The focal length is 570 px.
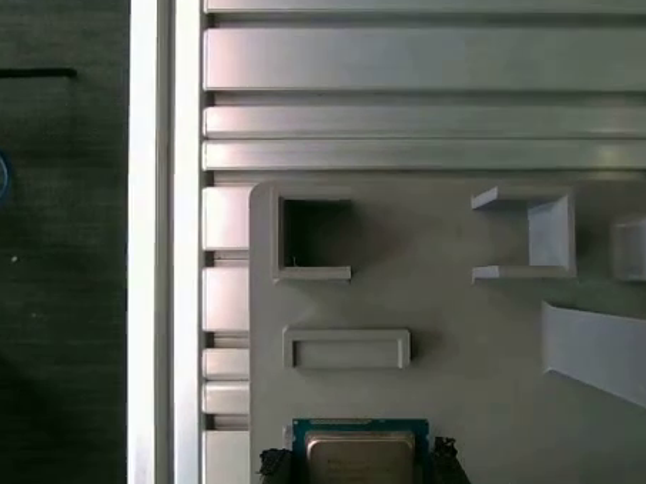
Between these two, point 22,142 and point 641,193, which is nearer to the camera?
point 641,193

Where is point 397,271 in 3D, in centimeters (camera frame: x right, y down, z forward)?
(3.6, 1.4, 27.2)

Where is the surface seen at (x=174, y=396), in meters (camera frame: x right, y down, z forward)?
(-0.073, 0.076, 0.278)

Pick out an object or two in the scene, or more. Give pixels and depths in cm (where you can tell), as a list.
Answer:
- blue cable [6, 172]
- fixture [442, 330]: 27.0 cm

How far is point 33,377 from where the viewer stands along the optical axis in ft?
3.66

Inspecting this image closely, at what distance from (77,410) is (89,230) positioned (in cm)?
35.7

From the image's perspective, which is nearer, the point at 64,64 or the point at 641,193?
the point at 641,193

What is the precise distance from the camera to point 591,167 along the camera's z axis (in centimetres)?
28.0

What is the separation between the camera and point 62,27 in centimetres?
115.7

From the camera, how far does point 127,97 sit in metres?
1.15

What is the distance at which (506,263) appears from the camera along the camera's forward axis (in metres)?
0.27

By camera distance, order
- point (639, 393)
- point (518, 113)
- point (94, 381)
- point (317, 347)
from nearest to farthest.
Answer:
point (639, 393) → point (317, 347) → point (518, 113) → point (94, 381)

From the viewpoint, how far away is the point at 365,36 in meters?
0.28

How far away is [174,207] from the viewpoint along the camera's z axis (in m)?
0.29

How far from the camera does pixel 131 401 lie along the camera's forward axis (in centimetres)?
27.6

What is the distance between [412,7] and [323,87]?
2.40 inches

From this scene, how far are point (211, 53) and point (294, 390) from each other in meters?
0.17

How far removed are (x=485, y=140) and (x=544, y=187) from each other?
55mm
